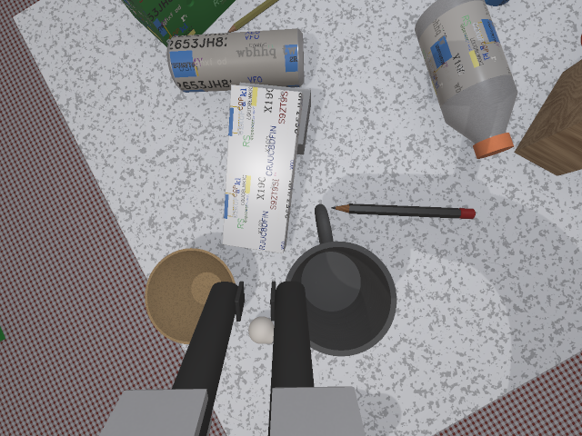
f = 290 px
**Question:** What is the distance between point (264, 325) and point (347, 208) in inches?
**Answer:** 5.7

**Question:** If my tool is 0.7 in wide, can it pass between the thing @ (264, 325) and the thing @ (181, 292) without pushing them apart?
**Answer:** yes

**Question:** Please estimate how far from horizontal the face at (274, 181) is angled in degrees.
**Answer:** 19

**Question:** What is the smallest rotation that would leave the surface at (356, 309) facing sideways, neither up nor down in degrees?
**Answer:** 7

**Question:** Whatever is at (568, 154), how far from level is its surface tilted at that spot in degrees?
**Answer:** 90

